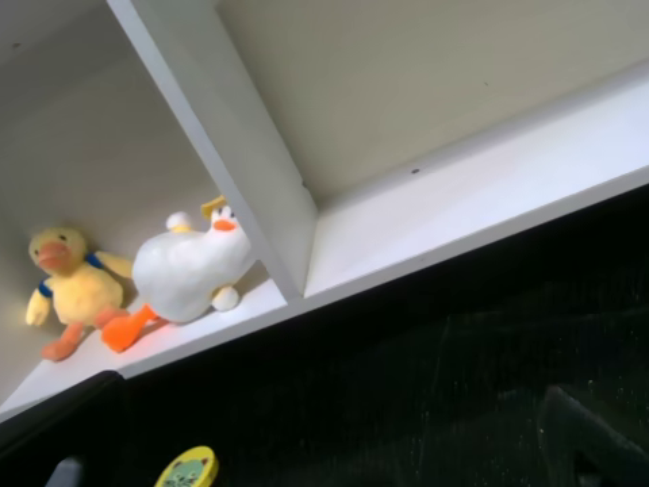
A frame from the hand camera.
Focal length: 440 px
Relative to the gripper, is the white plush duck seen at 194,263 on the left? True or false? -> true
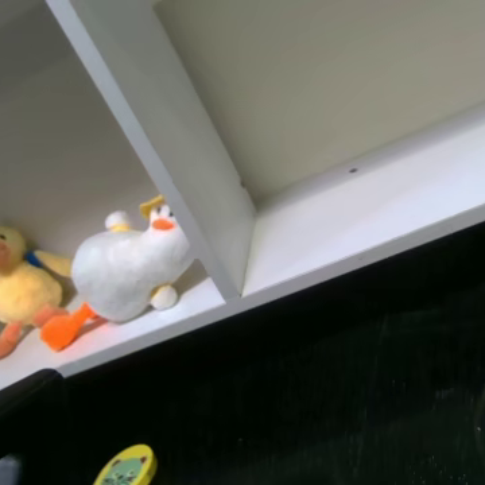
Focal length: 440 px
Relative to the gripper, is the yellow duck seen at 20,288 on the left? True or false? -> true
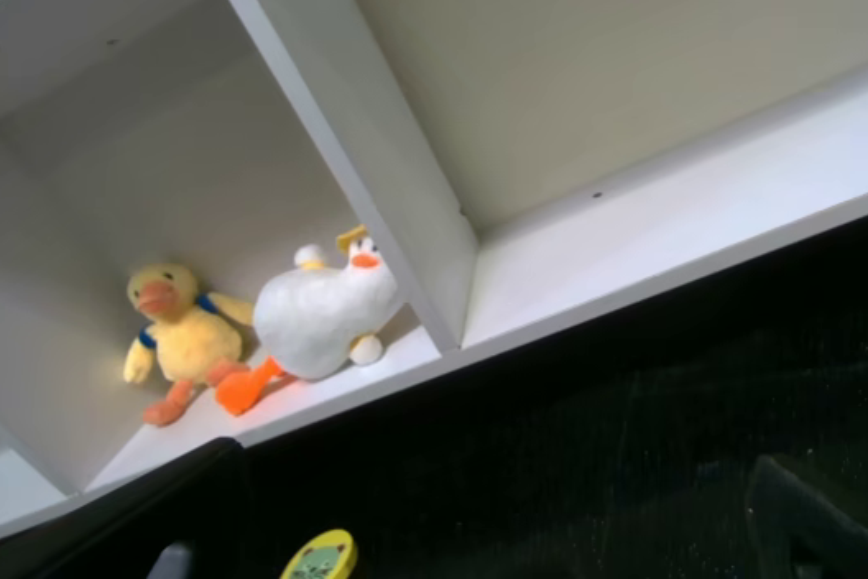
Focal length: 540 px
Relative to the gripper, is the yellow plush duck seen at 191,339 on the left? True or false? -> true
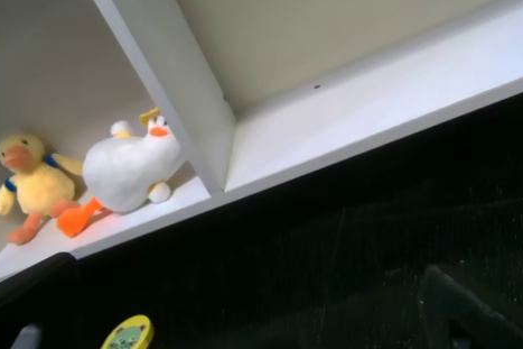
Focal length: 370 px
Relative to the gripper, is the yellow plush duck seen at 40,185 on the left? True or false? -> true
